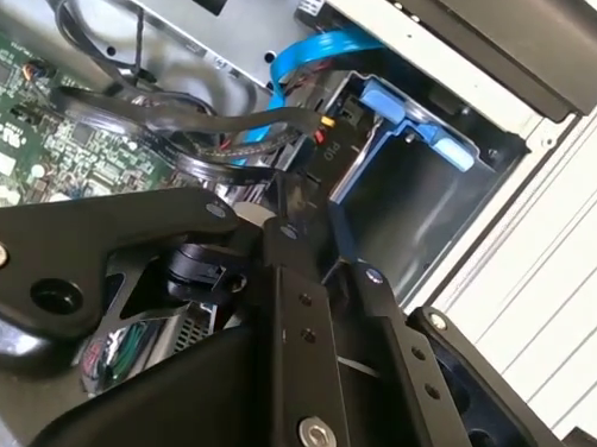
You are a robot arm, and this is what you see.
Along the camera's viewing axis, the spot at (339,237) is 5.6 in out.
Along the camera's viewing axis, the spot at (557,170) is 13.4 in out.
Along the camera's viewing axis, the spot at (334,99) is 6.7 in out.
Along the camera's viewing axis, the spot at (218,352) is 3.2 in out.
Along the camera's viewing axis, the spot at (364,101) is 6.5 in out.
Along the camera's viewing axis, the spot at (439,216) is 8.2 in out.
